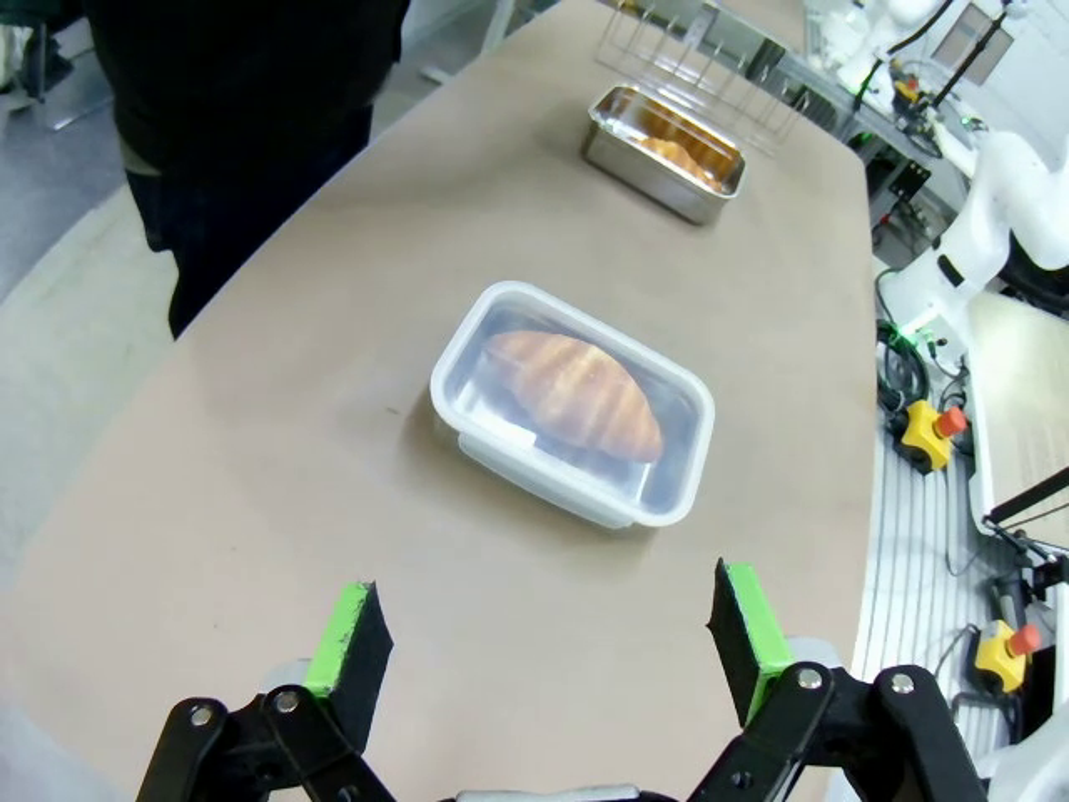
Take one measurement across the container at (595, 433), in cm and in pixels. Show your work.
Physical size ≈ 19.3 cm
Opposite edges: (450, 342), (698, 480)
Size in the image = sqrt((698 - 450)^2 + (480 - 342)^2) = 284 px
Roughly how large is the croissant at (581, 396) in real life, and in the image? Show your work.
Physical size ≈ 13.4 cm
Opposite edges: (515, 331), (647, 462)
Size in the image = sqrt((647 - 515)^2 + (462 - 331)^2) = 186 px
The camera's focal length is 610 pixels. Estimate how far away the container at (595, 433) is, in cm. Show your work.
Depth = focal length * physical size / size in the image = 610 * 19.3 / 284 = 41.5 cm
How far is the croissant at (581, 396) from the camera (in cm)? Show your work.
Depth = focal length * physical size / size in the image = 610 * 13.4 / 186 = 43.9 cm
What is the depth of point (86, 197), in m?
1.390
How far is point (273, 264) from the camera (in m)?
0.451
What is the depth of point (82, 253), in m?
1.330
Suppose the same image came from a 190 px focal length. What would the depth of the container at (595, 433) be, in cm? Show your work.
Depth = focal length * physical size / size in the image = 190 * 19.3 / 284 = 12.9 cm
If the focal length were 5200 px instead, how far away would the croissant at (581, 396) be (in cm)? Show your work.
Depth = focal length * physical size / size in the image = 5200 * 13.4 / 186 = 374.6 cm
